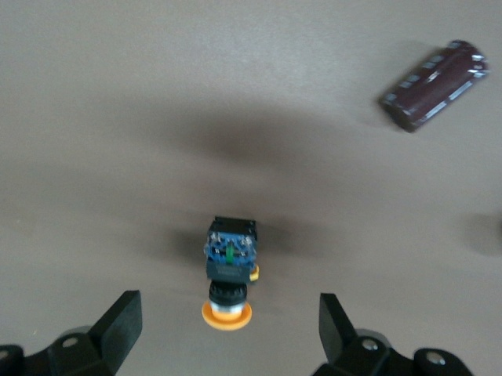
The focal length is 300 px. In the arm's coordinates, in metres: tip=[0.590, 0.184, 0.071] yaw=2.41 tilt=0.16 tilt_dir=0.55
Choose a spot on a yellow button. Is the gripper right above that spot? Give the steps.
Yellow button: pixel (229, 270)
Spot straight below the gripper: (240, 254)
Gap right in the picture ≈ -0.008 m
Gap up in the picture ≈ -0.012 m
Picture right, in the arm's axes = (cos(yaw), sin(yaw)) = (cos(2.41), sin(2.41)) = (-0.744, 0.668)
Picture up, in the arm's axes = (-sin(yaw), cos(yaw)) = (-0.668, -0.744)
Move = gap right · picture right + gap up · picture up = -0.008 · (-0.744, 0.668) + (-0.012) · (-0.668, -0.744) = (0.014, 0.004) m
Goal = tip + move = (0.590, 0.184) + (0.014, 0.004) = (0.604, 0.188) m
Length of the move = √(0.014² + 0.004²) = 0.015 m
Lined up (within 0.02 m)? 0.015 < 0.02, so yes
